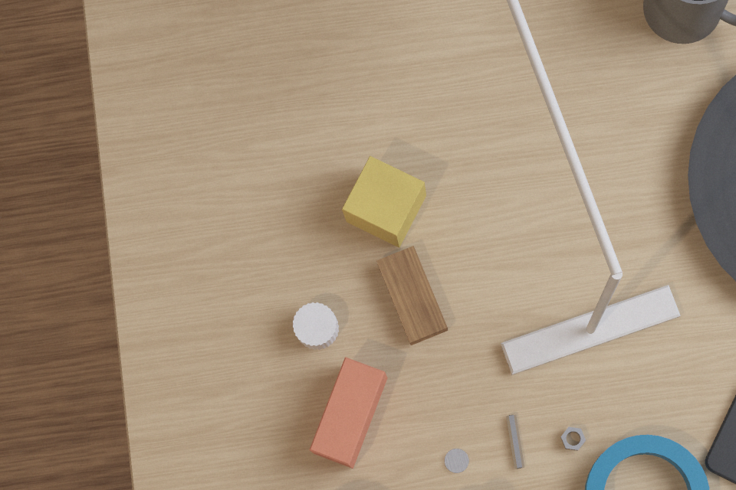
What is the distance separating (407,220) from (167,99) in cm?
26.6

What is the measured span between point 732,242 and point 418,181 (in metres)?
0.288

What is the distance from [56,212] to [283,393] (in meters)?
0.961

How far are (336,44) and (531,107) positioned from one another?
0.638 ft

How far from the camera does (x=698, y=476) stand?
55.02 inches

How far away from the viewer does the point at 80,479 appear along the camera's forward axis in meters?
2.247

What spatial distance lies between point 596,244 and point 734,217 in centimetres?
12.6

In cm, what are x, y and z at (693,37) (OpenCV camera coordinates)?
(30.1, -19.2, 148.6)

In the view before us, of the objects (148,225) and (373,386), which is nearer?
(373,386)

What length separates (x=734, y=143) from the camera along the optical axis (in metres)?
1.469

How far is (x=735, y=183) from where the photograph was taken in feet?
4.804

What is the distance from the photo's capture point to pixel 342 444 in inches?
55.03

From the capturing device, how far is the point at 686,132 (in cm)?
148.4

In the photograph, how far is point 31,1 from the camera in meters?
2.394

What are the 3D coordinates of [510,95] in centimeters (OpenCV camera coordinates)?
(13.3, -14.0, 150.2)

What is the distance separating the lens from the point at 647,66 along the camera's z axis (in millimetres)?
1499

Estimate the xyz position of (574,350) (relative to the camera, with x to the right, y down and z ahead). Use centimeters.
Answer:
(18.5, 9.4, 143.9)

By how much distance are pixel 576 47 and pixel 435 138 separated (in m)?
0.159

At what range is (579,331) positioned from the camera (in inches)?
56.75
